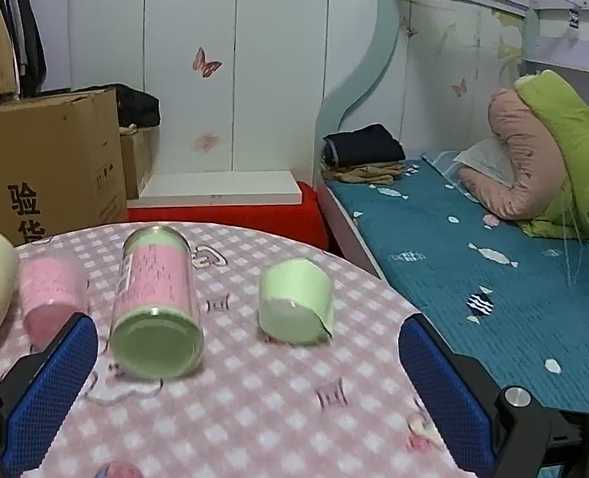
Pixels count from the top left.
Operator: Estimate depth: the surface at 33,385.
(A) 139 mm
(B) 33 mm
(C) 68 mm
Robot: C
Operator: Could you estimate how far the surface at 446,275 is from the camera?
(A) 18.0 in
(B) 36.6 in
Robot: B
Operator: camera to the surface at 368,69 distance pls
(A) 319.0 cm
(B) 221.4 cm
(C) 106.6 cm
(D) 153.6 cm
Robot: D
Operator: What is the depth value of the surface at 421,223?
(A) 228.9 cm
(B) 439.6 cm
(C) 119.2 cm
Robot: C
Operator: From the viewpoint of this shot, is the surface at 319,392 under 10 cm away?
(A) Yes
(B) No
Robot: B
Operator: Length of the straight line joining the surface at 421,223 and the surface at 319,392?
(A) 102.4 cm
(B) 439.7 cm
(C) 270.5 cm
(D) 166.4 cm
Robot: A
